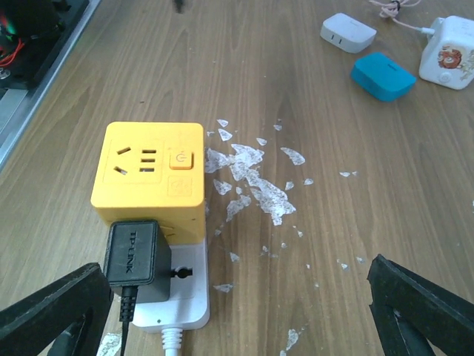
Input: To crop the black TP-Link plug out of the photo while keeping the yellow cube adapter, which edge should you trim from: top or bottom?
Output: bottom
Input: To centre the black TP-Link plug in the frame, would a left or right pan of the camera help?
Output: left
